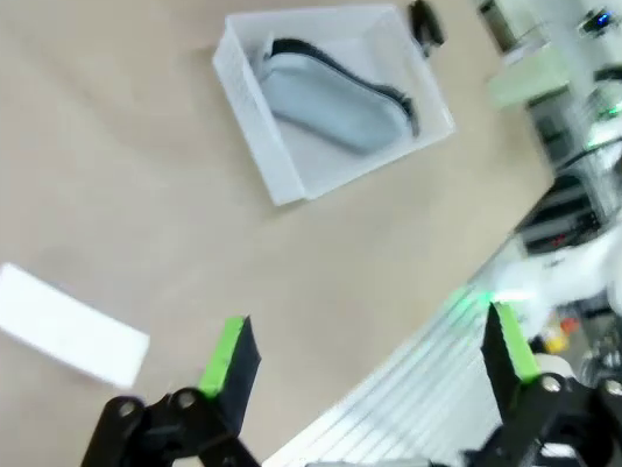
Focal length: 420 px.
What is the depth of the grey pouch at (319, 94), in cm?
51.7
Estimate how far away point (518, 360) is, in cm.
9.8
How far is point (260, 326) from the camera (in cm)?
42.8
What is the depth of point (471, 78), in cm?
79.5
